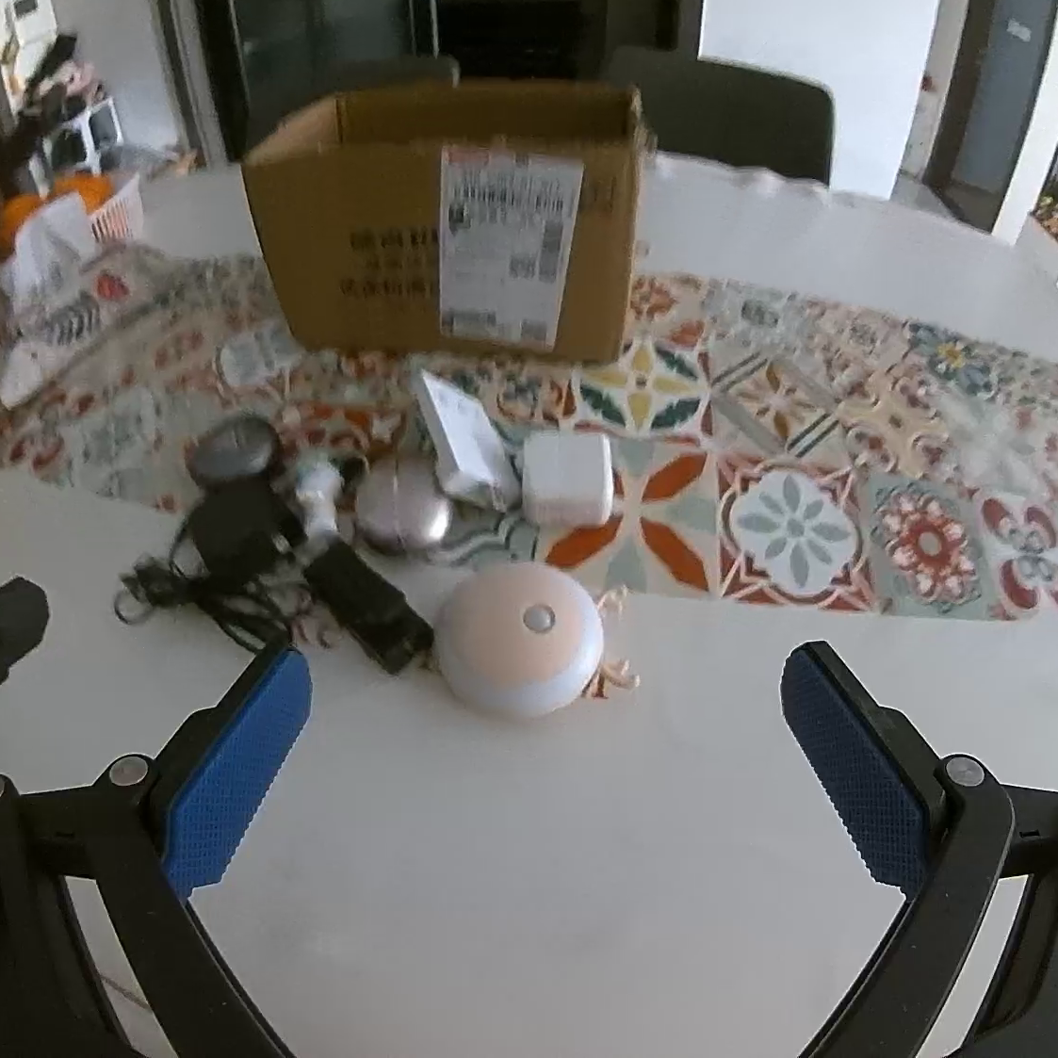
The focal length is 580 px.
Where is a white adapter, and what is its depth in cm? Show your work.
Position in the image: (568, 477)
Opposite edges: (567, 431), (567, 530)
Span in pixels = 530 - 431 = 99 px
Real span ~ 5.1 cm
Distance = focal length * real span / span in pixels = 580 * 5.1 / 99 = 29.9 cm
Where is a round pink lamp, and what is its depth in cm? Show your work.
Position in the image: (521, 640)
Opposite edges: (438, 640), (604, 640)
Span in pixels = 604 - 438 = 166 px
Real span ~ 6.9 cm
Distance = focal length * real span / span in pixels = 580 * 6.9 / 166 = 24.1 cm
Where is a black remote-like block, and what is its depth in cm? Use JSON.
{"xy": [368, 602], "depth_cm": 22.8}
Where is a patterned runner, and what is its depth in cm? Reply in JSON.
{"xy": [868, 475], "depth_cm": 32.3}
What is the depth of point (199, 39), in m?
1.188
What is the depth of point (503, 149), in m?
0.268
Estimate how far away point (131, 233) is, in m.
0.555
